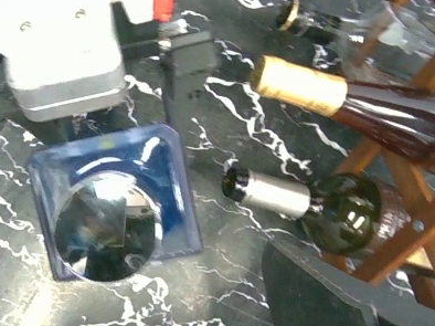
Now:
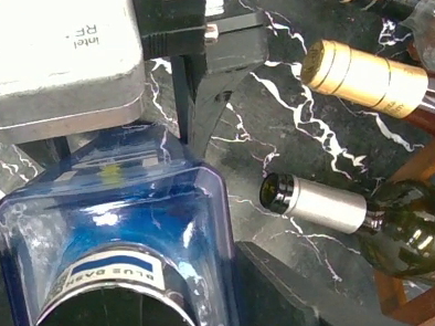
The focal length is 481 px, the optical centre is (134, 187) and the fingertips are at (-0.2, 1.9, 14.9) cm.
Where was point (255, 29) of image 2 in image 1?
[208, 42]
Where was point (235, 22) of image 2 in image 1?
[192, 38]
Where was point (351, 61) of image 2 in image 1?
[287, 69]
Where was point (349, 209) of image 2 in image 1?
[296, 196]
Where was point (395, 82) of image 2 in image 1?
[322, 87]
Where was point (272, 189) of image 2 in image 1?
[231, 182]
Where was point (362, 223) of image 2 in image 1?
[307, 209]
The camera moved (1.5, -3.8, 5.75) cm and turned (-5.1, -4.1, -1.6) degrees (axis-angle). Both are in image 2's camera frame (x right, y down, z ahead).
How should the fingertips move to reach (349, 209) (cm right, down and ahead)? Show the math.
Same point in image 1: (296, 196)
Lens distortion: small
With the camera's turn undone = (296, 196) rotated by (5.1, 4.1, 1.6) degrees = (336, 158)
Shift in y = 158 - 209 = -51 px
Pixels from centre = 158 - 187 = -29 px
Depth = (focal length × move down - pixels from centre × move ahead) / shift = (481 × (-3.8) - (-29) × 5.75) / (-51) = (-1827.8 - (-166.75)) / (-51) = -1661.05 / (-51) = 32.6 cm
Right of the camera = (x - centre x) × depth / focal length = (349 - 134) × 32.6 / 481 = 14.6 cm
Down from the camera = (y - centre y) × depth / focal length = (209 - 187) × 32.6 / 481 = 1.5 cm
From the fingertips = (right, down, depth) - fingertips = (14.6, 1.5, 32.6) - (-0.2, 1.9, 14.9) = (14.8, -0.4, 17.7) cm
Would closing now pinch that exact spot? no
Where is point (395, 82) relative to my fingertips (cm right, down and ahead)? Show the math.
Same point in image 1: (322, 87)
Lens distortion: small
With the camera's turn undone = (322, 87) rotated by (5.1, 4.1, 1.6) degrees = (371, 43)
Shift in y = 43 - 82 = -39 px
Pixels from centre = 43 - 187 = -144 px
Depth = (focal length × move down - pixels from centre × move ahead) / shift = (481 × (-3.8) - (-144) × 5.75) / (-39) = (-1827.8 - (-828)) / (-39) = -999.8 / (-39) = 25.6 cm
Right of the camera ≈ 14.1 cm
Down from the camera ≈ -5.6 cm
From the fingertips = (right, down, depth) - fingertips = (14.1, -5.6, 25.6) - (-0.2, 1.9, 14.9) = (14.3, -7.5, 10.7) cm
Would closing now pinch that exact spot? no
